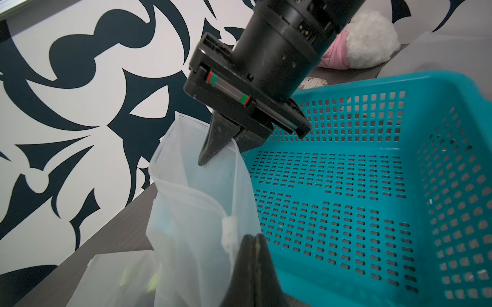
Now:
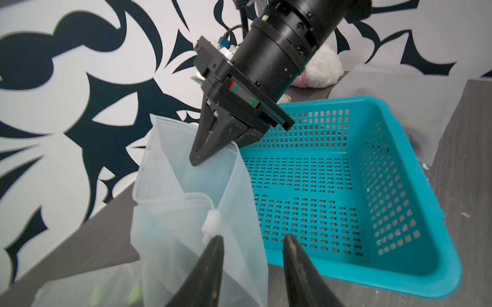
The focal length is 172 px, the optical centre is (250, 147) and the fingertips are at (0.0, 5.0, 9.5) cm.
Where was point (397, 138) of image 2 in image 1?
[487, 129]
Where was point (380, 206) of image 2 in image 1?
[452, 228]
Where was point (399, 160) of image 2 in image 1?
[489, 163]
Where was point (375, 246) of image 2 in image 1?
[440, 284]
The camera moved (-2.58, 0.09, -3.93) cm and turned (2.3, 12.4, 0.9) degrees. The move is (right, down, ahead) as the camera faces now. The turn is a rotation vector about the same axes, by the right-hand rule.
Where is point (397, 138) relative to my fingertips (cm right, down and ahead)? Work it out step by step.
In image 1: (487, 129)
Lens distortion: small
With the camera's turn undone = (487, 129) rotated by (-2.3, -12.4, -0.9) degrees = (402, 136)
Parallax in x = 402 - 397 = 5 px, too small to triangulate
Estimated depth ≈ 22.7 cm
Right of the camera = (x - centre x) * depth / focal length = (397 - 250) * 22.7 / 172 = 19.4 cm
Down from the camera = (y - centre y) * depth / focal length = (138 - 147) * 22.7 / 172 = -1.2 cm
Offset = (right, down, depth) - fingertips = (19.4, -1.2, 22.7) - (0.0, 5.0, 9.5) = (19.4, -6.2, 13.2) cm
Between the fingers? no
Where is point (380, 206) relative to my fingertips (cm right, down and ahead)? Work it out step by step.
In image 1: (452, 228)
Lens distortion: small
With the camera's turn undone = (452, 228) rotated by (-2.3, -12.4, -0.9) degrees = (384, 218)
Parallax in y = 218 - 206 = 12 px
Pixels from centre = 218 - 147 = 71 px
Depth = (focal length * move down - pixels from centre * move ahead) / parallax = (172 * 0.09 - 71 * (-3.93)) / 12 = (15.48 - (-279.03)) / 12 = 294.51 / 12 = 24.5 cm
Right of the camera ≈ 18.5 cm
Down from the camera ≈ 7.9 cm
Offset = (right, down, depth) - fingertips = (18.5, 7.9, 24.5) - (0.0, 5.0, 9.5) = (18.5, 2.9, 15.0) cm
Between the fingers? no
